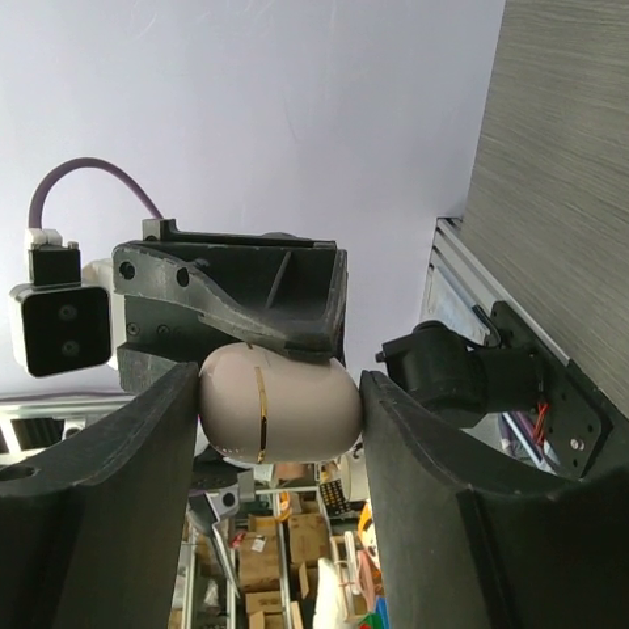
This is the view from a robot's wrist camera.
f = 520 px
### Distance between end-effector fingertips and the cream charging case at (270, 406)?
2.2 cm from the fingertips.

